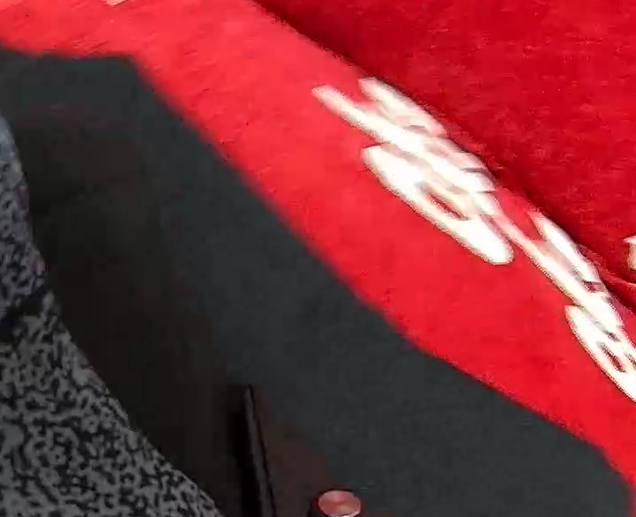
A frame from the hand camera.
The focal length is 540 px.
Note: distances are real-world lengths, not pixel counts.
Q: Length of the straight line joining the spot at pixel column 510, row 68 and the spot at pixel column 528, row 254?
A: 0.152 m
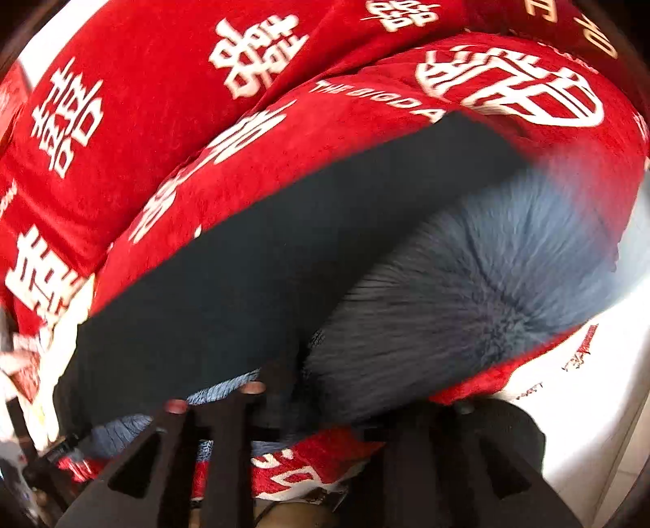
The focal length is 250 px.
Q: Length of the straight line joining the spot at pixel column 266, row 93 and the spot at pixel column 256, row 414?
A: 0.468 m
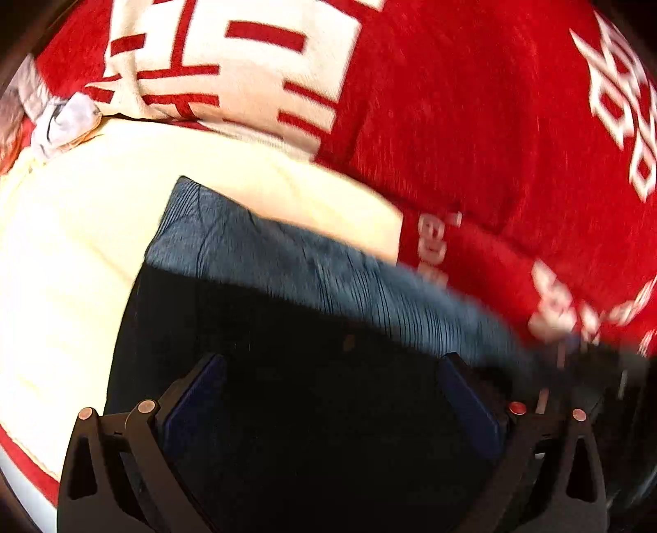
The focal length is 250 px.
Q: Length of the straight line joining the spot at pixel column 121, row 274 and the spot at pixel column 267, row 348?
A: 0.137 m
